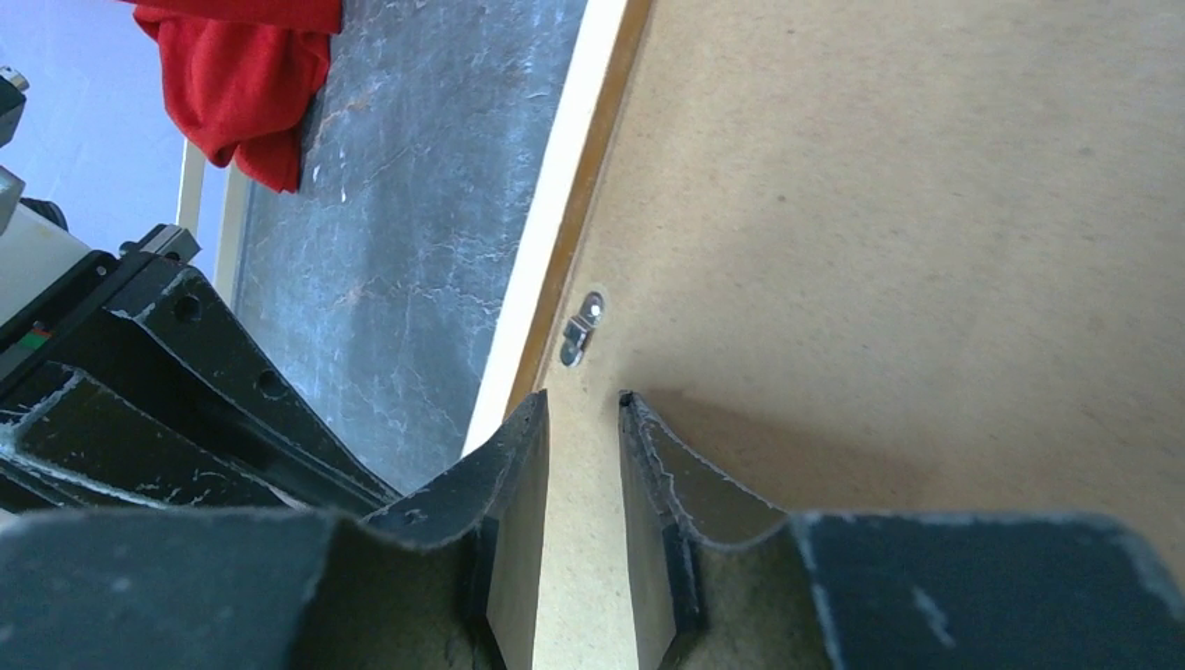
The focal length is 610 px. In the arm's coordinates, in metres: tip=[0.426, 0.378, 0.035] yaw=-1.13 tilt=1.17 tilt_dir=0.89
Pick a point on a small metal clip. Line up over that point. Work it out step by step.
Small metal clip: at (582, 324)
Spot straight below the gripper: (614, 404)
Error right in the picture ≈ -0.010 m
Error up in the picture ≈ 0.021 m
Picture right, in the arm's axes = (cos(yaw), sin(yaw)) = (cos(-1.13), sin(-1.13)) = (0.427, -0.904)
Picture up, in the arm's axes = (-sin(yaw), cos(yaw)) = (0.904, 0.427)
Move = error right * picture right + error up * picture up = -0.010 * (0.427, -0.904) + 0.021 * (0.904, 0.427) = (0.015, 0.018) m
Target = tip + move = (0.426, 0.378) + (0.015, 0.018) = (0.441, 0.396) m
Distance to move = sqrt(0.015^2 + 0.018^2) = 0.023 m
Already lined up (within 0.02 m)? 0.023 >= 0.02, so no
